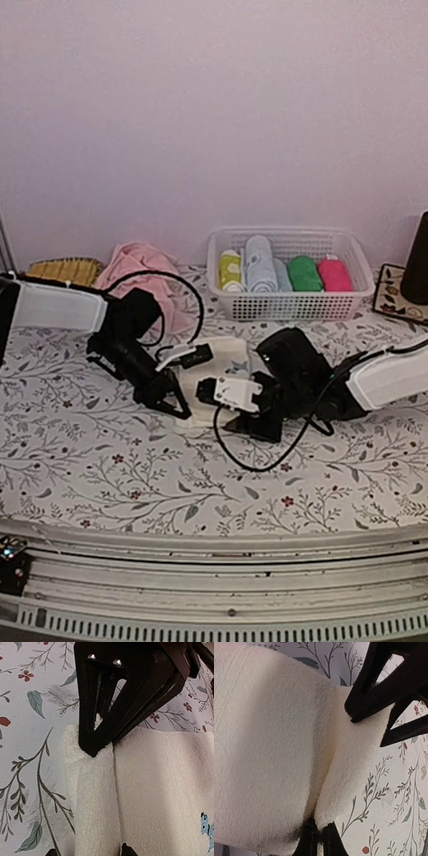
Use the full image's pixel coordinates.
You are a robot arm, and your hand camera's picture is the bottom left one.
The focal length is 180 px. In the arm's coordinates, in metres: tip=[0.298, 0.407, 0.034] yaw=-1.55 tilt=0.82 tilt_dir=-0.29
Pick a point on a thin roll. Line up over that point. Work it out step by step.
Thin roll: at (95, 813)
Spot straight below the gripper: (90, 855)
Error right in the picture ≈ 0.003 m
Error up in the picture ≈ 0.025 m
Picture right, in the arm's axes = (cos(yaw), sin(yaw)) = (cos(-1.55), sin(-1.55)) = (0.021, -1.000)
Picture up, in the arm's axes = (-sin(yaw), cos(yaw)) = (1.000, 0.021)
Move = error right * picture right + error up * picture up = 0.003 * (0.021, -1.000) + 0.025 * (1.000, 0.021) = (0.025, -0.002) m
Goal = tip + move = (0.298, 0.407) + (0.025, -0.002) = (0.323, 0.405) m
Length of the move = sqrt(0.025^2 + (-0.002)^2) = 0.025 m
Lined up already (within 0.02 m)? 0.025 >= 0.02, so no
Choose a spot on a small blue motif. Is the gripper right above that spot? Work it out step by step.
Small blue motif: at (208, 829)
Spot straight below the gripper: (90, 855)
Error right in the picture ≈ 0.131 m
Error up in the picture ≈ 0.001 m
Picture right, in the arm's axes = (cos(yaw), sin(yaw)) = (cos(-1.55), sin(-1.55)) = (0.021, -1.000)
Picture up, in the arm's axes = (-sin(yaw), cos(yaw)) = (1.000, 0.021)
Move = error right * picture right + error up * picture up = 0.131 * (0.021, -1.000) + 0.001 * (1.000, 0.021) = (0.004, -0.131) m
Goal = tip + move = (0.298, 0.407) + (0.004, -0.131) = (0.302, 0.276) m
Length of the move = sqrt(0.004^2 + (-0.131)^2) = 0.131 m
Lined up (within 0.02 m)? 0.131 >= 0.02, so no
